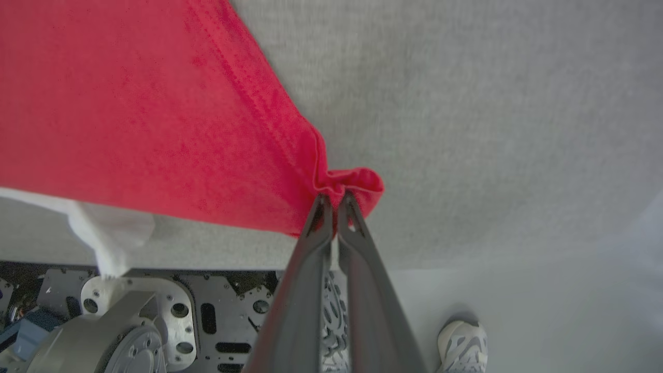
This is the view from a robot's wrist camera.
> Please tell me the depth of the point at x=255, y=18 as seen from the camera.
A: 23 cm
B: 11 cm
B
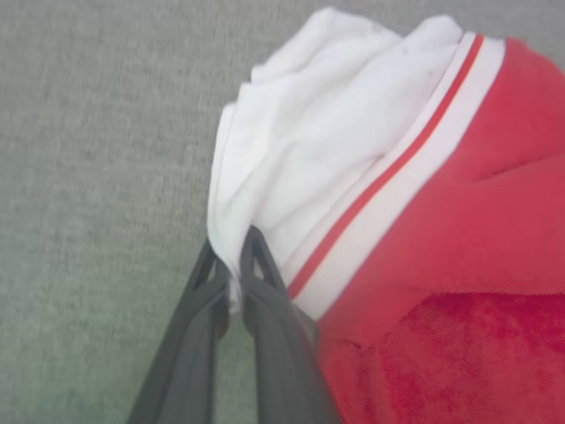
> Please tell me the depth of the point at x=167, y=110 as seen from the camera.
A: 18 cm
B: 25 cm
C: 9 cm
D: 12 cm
D
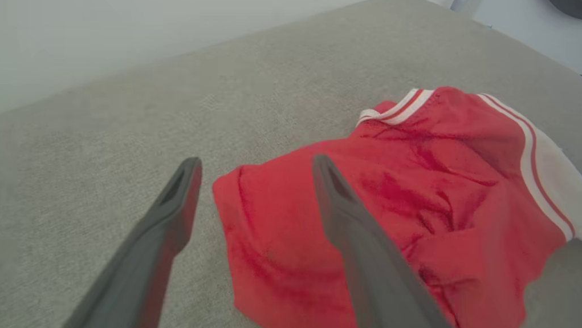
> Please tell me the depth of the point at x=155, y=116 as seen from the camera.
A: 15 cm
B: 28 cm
B
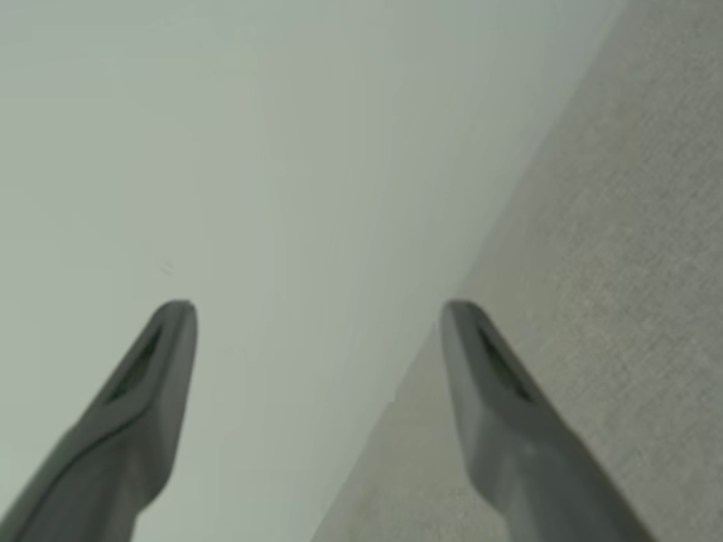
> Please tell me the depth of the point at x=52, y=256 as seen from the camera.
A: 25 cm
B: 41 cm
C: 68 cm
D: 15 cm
C
